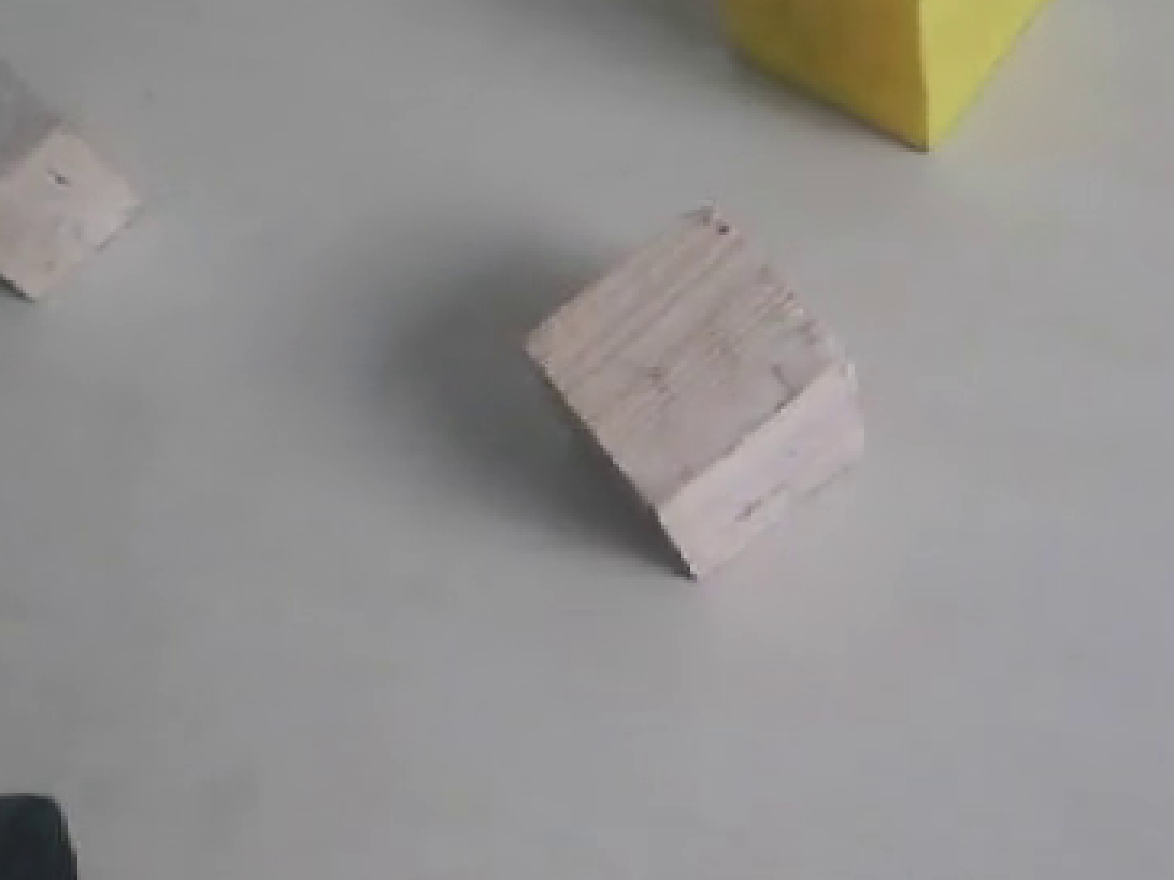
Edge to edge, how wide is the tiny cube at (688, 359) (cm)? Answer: Probably around 4.9 cm.
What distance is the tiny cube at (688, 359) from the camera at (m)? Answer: Looks like 0.321 m.
